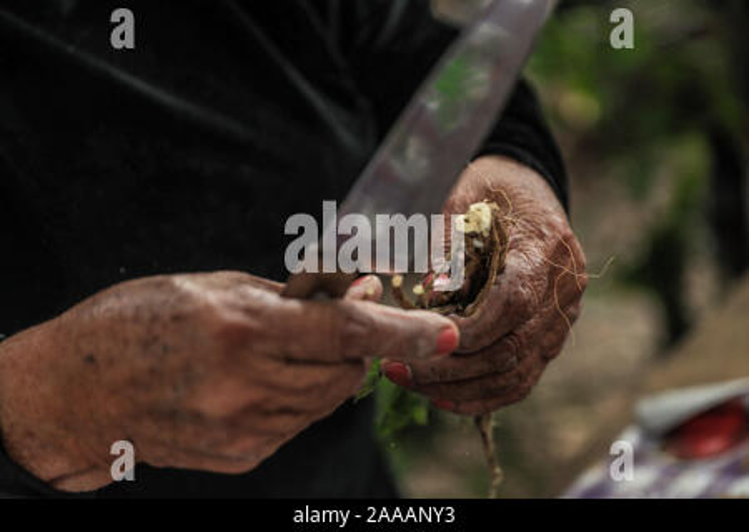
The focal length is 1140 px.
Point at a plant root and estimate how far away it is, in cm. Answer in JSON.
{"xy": [468, 295], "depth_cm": 54.3}
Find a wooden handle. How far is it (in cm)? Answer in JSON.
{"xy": [318, 285], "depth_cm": 44.4}
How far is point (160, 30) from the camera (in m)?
0.60
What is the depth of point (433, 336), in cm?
45.5
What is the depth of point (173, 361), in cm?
43.3
